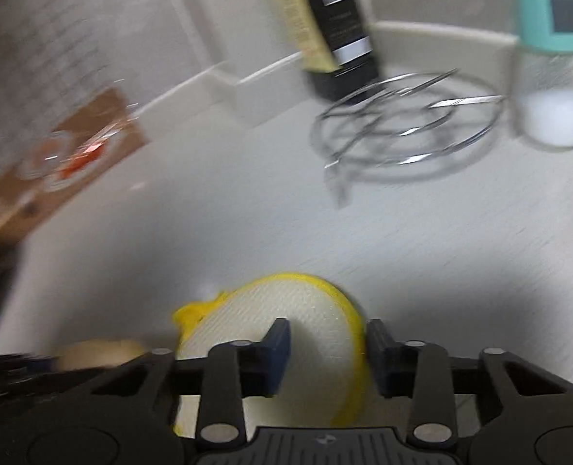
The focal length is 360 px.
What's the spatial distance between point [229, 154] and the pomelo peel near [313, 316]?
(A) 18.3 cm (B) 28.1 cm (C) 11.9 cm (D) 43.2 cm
B
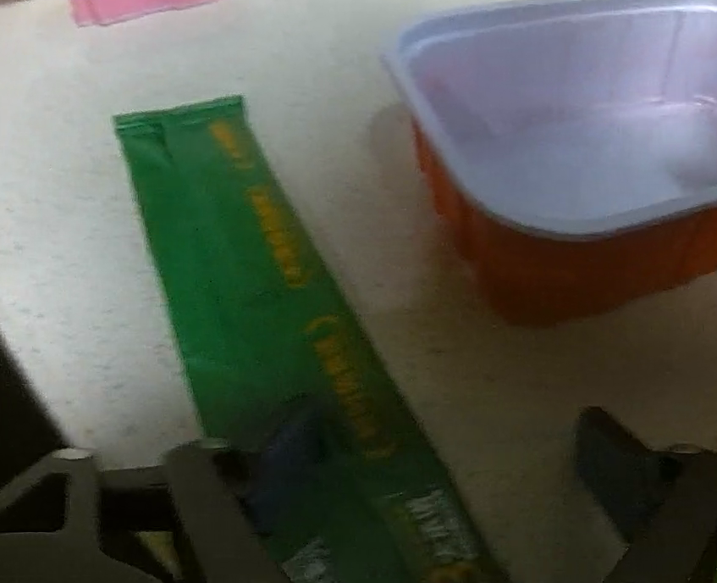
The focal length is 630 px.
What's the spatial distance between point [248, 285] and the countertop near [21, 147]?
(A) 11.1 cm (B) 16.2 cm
B
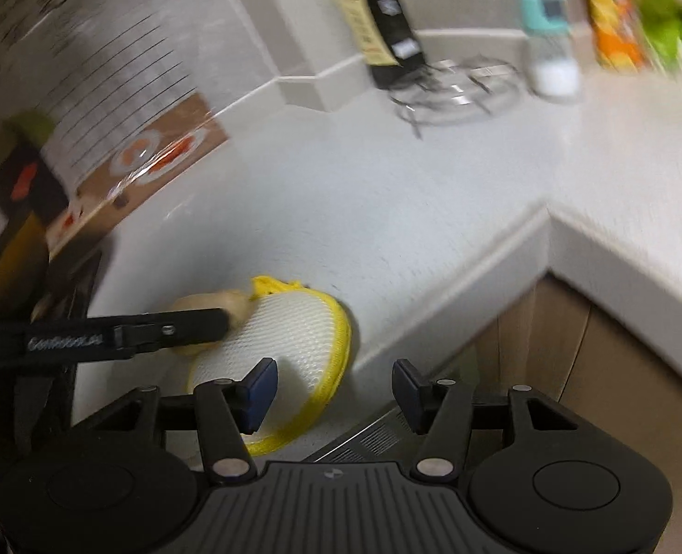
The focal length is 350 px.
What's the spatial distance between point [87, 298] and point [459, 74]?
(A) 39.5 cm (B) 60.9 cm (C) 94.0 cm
B
